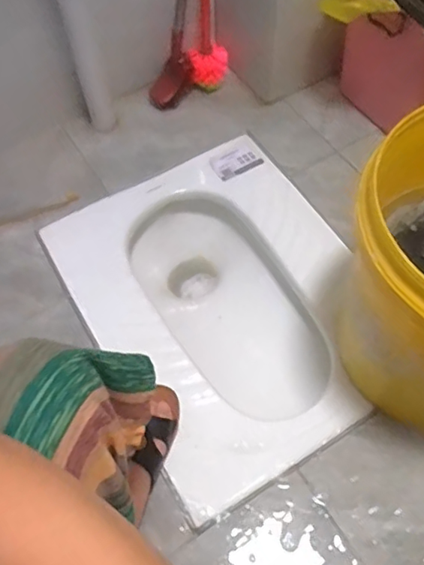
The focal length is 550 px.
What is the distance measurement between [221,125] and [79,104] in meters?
0.27

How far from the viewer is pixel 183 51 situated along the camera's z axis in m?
1.02

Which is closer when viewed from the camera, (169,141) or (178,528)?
(178,528)

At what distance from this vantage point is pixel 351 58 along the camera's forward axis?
98.6cm

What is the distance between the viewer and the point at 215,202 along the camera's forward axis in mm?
973

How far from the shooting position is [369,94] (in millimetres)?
1019

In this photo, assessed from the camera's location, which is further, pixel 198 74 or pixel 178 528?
pixel 198 74

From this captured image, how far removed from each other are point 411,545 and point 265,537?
0.584ft

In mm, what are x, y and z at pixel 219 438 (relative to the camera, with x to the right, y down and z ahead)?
(10, 212, 757)

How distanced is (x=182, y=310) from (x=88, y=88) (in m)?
0.45

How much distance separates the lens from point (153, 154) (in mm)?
1002

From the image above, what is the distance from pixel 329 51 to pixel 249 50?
14.9 centimetres

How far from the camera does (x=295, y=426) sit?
0.77 meters

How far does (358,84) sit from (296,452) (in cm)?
67.7

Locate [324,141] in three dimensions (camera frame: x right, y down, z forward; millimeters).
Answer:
(213, -267, 1019)

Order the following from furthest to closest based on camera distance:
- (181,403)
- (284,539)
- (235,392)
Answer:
(235,392) → (181,403) → (284,539)

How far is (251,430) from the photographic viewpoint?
0.76 metres

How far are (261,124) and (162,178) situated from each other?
219mm

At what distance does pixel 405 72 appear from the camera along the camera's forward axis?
3.201 ft

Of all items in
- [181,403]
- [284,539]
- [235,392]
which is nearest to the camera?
[284,539]

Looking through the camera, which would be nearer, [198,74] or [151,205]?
[151,205]

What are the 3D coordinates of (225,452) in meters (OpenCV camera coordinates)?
(0.018, 0.227, 0.747)

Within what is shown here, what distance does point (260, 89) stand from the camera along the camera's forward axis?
1040 mm
